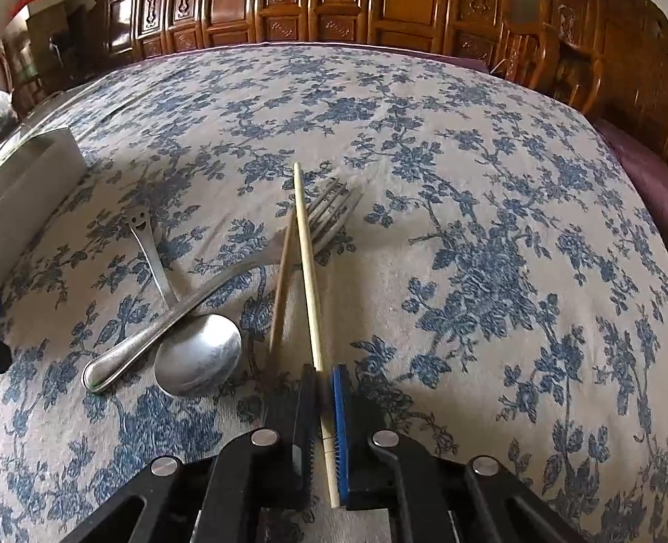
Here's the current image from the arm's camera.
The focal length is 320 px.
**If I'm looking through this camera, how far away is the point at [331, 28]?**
91.9 cm.

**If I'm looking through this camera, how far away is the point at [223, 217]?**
18.7 cm.

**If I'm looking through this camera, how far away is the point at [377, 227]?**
18.2 cm.

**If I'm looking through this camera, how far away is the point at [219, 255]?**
16.9 cm.

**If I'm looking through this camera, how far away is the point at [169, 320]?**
13.9 cm.

